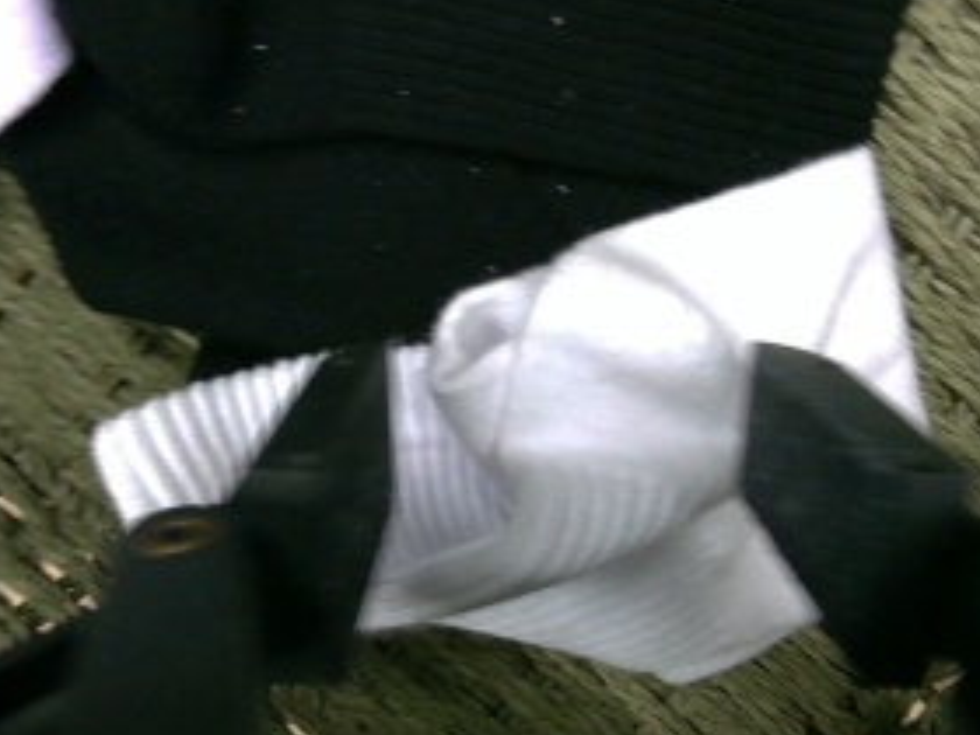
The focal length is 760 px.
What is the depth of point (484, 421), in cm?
9.2
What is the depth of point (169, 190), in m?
0.138
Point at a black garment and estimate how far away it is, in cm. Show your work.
Location: (362, 113)
Opposite edges: (8, 143), (852, 143)
Size in pixels = 852 − 8 = 844 px
True size ≈ 15.2 cm
Distance from the camera = focal length × true size ÷ size in pixels = 760 × 15.2 ÷ 844 = 13.7 cm
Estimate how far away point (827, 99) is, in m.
0.130
